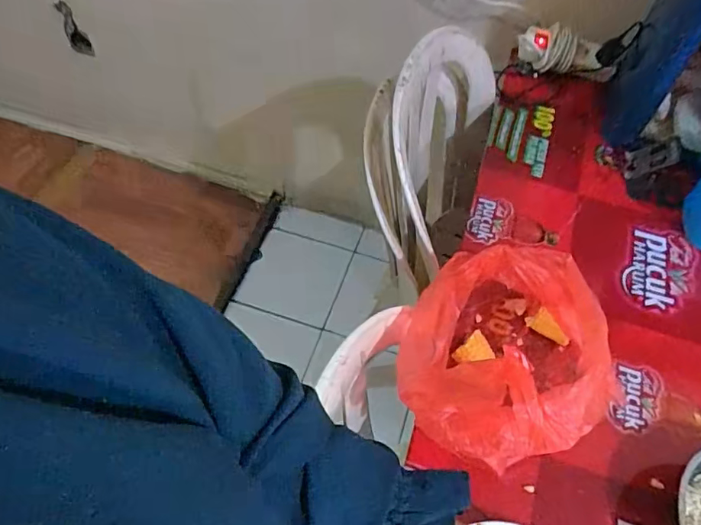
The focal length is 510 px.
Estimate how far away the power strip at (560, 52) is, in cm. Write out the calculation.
Opposite edges: (517, 57), (615, 70)
Physical size ≈ 18.2 cm
Size in the image = √((615 - 517)² + (70 - 57)²) = 99 px
Depth = focal length · physical size / size in the image = 510 · 18.2 / 99 = 93.8 cm
